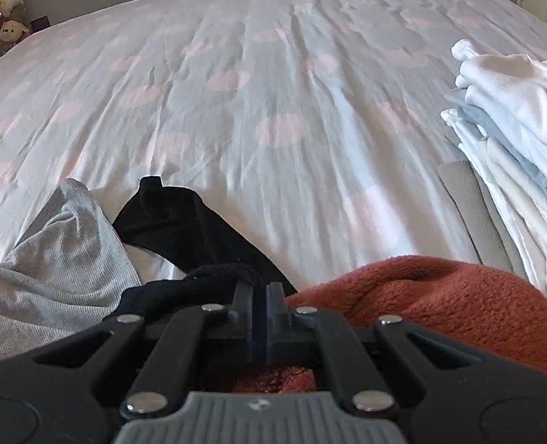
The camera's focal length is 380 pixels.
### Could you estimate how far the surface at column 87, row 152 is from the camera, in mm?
480 mm.

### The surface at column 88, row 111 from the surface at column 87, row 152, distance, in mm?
133 mm.

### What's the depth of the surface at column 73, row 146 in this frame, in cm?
49.9 cm.

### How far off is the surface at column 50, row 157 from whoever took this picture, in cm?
48.9 cm.

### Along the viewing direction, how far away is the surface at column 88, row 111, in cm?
56.7 cm.

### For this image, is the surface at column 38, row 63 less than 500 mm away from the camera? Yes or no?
No.

